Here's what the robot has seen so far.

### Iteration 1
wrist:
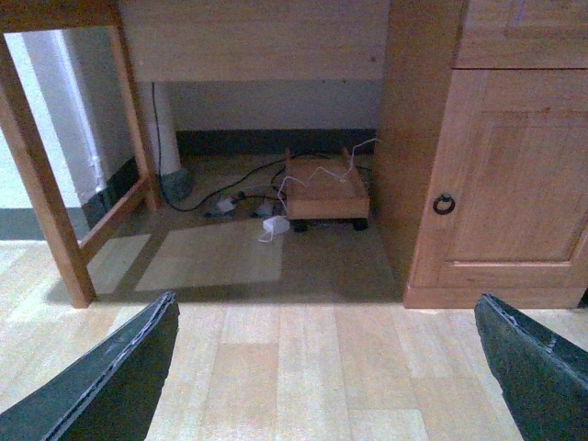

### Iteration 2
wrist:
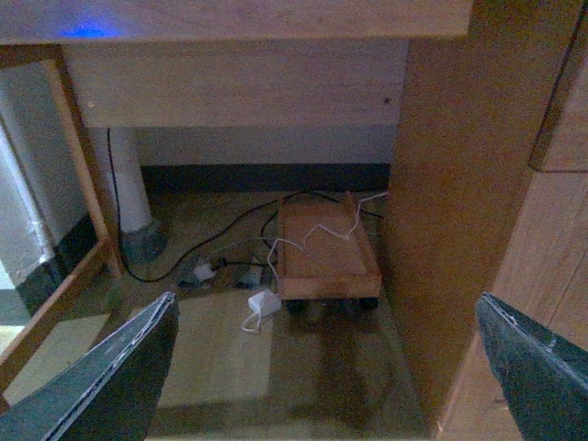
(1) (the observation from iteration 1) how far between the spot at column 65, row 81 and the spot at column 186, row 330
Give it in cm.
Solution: It's about 71.3 centimeters.
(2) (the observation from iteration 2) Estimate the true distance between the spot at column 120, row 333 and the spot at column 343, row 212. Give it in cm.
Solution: The distance is about 113.8 centimeters.
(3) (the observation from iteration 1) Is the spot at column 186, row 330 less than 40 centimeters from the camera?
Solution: No.
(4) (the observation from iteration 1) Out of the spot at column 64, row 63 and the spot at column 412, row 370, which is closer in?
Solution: The spot at column 412, row 370 is nearer the lens.
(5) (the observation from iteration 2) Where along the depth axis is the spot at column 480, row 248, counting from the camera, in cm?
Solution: 46.1 centimeters, roughly.
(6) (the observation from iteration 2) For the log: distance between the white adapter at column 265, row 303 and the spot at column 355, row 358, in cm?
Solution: roughly 24.4 centimeters
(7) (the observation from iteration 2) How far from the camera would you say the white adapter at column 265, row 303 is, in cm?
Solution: 87.9 centimeters.
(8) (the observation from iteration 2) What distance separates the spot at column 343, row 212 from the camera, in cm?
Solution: It's roughly 120.0 centimeters from the lens.
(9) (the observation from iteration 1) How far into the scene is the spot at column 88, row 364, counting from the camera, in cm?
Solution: Depth: 7.2 centimeters.
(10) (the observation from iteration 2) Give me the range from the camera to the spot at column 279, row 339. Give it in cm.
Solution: It's 81.2 centimeters away.
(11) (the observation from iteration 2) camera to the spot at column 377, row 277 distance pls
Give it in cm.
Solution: Maybe 87.3 centimeters.
